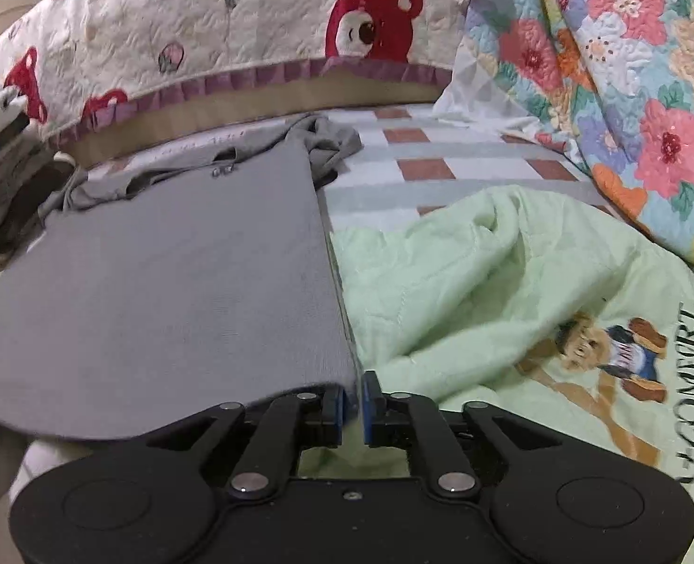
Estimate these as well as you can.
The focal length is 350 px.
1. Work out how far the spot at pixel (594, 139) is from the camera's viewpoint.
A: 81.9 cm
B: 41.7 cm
B
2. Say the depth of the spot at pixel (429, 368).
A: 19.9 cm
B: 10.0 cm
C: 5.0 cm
A
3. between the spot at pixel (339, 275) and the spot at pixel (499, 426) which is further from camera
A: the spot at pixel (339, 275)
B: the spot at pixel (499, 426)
A
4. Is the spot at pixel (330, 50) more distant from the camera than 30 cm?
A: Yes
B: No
A
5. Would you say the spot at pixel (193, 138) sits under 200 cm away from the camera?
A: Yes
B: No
A
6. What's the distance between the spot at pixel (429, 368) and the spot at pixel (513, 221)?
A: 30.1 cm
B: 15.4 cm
B
